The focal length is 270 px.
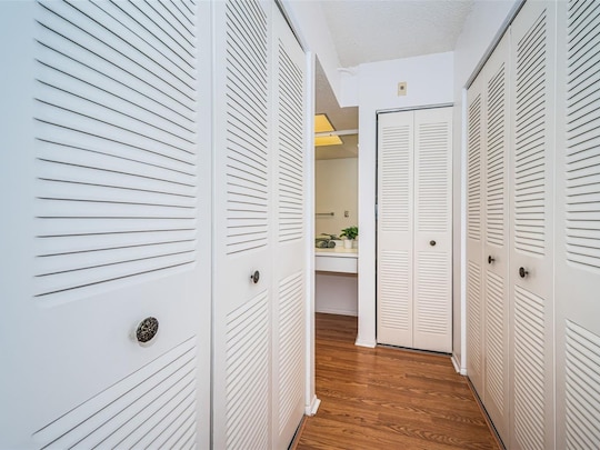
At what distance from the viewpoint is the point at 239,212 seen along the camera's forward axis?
903 mm

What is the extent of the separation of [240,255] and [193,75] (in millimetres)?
529

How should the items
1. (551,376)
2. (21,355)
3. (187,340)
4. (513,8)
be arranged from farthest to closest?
1. (513,8)
2. (551,376)
3. (187,340)
4. (21,355)

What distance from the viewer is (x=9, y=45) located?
1.21 ft

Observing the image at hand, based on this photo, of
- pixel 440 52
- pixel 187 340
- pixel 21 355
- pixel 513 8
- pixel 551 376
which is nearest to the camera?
pixel 21 355

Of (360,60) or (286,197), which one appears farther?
(360,60)

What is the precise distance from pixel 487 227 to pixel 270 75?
56.1 inches

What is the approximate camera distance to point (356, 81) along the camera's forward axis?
2442 mm

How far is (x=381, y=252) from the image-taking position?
94.5 inches

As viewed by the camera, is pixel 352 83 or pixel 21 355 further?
pixel 352 83

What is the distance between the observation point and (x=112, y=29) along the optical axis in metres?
0.50

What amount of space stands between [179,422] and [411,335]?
2159 mm

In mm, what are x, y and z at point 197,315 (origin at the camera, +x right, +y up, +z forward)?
(-257, -228, 710)

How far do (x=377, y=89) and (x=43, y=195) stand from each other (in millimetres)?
2505

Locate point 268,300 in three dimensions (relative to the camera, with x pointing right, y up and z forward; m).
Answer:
(-0.12, -0.31, 1.13)

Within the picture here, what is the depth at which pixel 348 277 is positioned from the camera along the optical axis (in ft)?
10.4

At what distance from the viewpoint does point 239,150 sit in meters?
0.90

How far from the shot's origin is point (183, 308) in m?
0.67

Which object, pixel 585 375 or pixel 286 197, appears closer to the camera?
pixel 585 375

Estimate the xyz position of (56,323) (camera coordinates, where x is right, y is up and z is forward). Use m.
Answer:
(-0.35, -0.14, 0.42)

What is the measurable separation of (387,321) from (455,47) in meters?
2.36

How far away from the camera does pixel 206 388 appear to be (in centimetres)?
74

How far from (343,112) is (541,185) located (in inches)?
75.4
